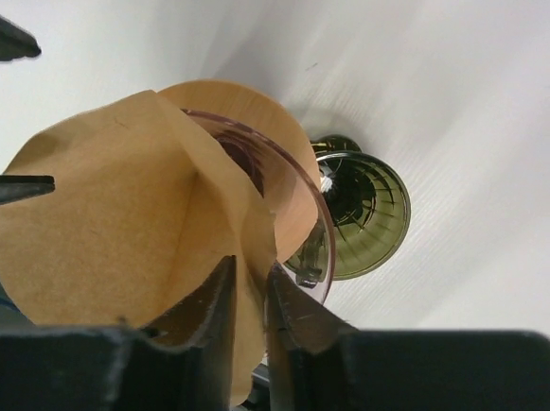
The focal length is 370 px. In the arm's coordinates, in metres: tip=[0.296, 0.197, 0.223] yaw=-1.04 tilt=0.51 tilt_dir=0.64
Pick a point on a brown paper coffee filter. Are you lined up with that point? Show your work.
Brown paper coffee filter: pixel (94, 250)
Where the gripper would land: (264, 156)
Error right in the picture ≈ -0.063 m
Error up in the picture ≈ 0.003 m
Picture right, in the arm's axes = (cos(yaw), sin(yaw)) = (cos(-1.04), sin(-1.04)) = (0.506, -0.862)
Picture up, in the arm's axes = (-sin(yaw), cos(yaw)) = (0.862, 0.506)
Move = error right * picture right + error up * picture up = -0.063 * (0.506, -0.862) + 0.003 * (0.862, 0.506) = (-0.029, 0.056) m
New position = tip + move = (0.296, 0.197) + (-0.029, 0.056) = (0.267, 0.253) m
Length of the move = sqrt((-0.029)^2 + 0.056^2) = 0.063 m
Lined up (within 0.02 m)? 0.063 >= 0.02, so no
